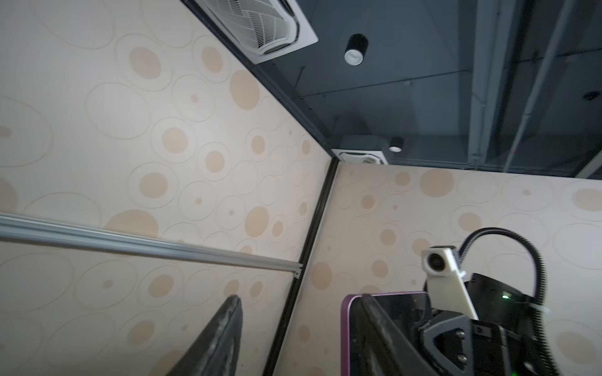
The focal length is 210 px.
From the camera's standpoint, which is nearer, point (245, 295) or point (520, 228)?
point (520, 228)

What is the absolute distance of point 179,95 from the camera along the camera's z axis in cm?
51.2

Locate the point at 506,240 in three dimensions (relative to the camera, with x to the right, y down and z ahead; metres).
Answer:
(0.583, 0.138, 0.588)

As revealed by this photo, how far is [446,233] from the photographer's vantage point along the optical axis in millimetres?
675

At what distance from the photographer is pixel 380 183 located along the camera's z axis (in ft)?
2.808

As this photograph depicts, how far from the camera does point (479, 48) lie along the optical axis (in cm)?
173.3

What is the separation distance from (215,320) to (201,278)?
2.102 ft

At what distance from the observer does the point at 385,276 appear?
0.744m

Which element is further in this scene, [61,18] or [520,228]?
[520,228]

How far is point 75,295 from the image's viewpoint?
431 mm

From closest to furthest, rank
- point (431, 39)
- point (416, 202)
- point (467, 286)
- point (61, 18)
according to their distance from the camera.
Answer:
point (467, 286) → point (61, 18) → point (416, 202) → point (431, 39)

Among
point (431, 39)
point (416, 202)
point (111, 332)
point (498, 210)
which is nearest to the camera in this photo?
point (111, 332)

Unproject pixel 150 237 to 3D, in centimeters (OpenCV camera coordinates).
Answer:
(-35.6, 11.3, 51.0)

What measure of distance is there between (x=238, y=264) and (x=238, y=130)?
0.415 m

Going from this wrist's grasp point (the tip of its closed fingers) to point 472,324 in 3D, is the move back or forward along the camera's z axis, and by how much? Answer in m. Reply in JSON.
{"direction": "forward", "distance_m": 0.147}

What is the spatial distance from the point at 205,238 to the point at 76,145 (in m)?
0.338

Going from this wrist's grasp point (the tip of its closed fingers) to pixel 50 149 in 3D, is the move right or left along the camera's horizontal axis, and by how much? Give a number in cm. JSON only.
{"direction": "left", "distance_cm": 44.3}

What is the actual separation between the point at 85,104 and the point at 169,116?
14.1 cm

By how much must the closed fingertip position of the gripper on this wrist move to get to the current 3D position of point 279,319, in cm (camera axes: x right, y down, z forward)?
(-8.0, 47.9, 81.2)

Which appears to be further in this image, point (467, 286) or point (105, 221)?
point (105, 221)

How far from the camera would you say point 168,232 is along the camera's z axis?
1.767 ft

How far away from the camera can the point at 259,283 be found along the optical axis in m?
0.794

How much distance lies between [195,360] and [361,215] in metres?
0.857

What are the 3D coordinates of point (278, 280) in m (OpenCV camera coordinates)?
(-0.082, 0.359, 0.871)

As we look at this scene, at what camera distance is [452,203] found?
2.262 ft

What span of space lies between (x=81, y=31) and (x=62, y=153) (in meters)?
0.211

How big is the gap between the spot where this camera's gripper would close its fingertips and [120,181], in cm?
52.9
